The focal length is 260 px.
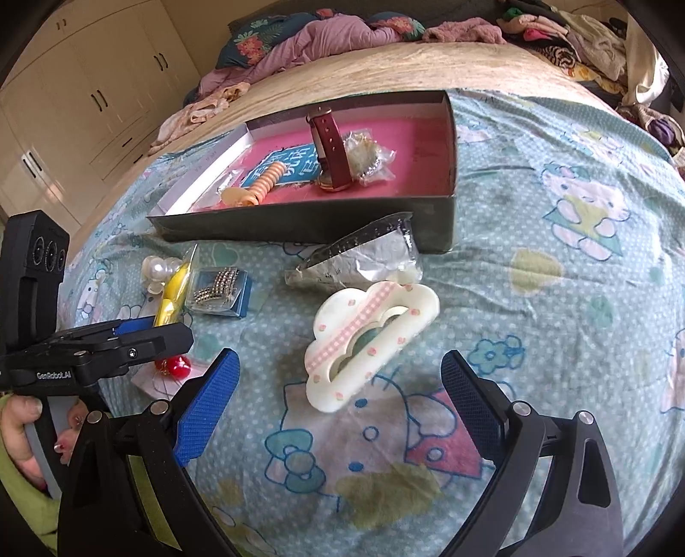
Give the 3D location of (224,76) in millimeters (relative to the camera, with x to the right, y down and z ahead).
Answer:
(-635, -1133, 1015)

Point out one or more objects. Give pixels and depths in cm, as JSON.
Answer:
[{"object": "blue card", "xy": [218, 291], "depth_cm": 16.5}, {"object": "silver packet", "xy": [368, 257], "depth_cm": 13.5}, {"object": "box", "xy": [300, 223], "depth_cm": 16.4}, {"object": "white cloud-shaped hair clip", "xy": [338, 339], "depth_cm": 11.8}]

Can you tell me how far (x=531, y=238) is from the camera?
0.425ft

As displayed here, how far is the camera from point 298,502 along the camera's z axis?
0.095 meters

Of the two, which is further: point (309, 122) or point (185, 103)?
point (185, 103)

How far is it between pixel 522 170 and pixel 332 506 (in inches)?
10.17

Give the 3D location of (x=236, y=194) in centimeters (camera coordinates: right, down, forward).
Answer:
(-9.1, -7.6, 21.0)

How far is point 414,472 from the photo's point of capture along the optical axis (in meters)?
0.091

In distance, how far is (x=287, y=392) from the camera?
0.134 metres

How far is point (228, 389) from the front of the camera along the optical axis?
9.9cm

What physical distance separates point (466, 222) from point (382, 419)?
130 mm

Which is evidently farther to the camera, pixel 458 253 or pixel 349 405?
pixel 458 253

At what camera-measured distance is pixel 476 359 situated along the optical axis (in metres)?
0.112

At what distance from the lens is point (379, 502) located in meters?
0.086

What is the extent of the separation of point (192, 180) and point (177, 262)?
5.73 inches

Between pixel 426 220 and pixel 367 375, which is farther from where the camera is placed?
pixel 426 220

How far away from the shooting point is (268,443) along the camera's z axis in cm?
11.8

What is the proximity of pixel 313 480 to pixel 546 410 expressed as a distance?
0.381 ft
